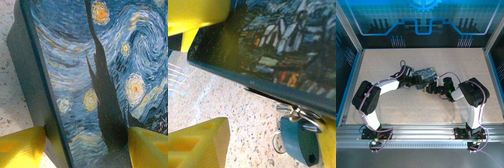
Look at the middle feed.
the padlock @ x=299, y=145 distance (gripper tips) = 2 cm
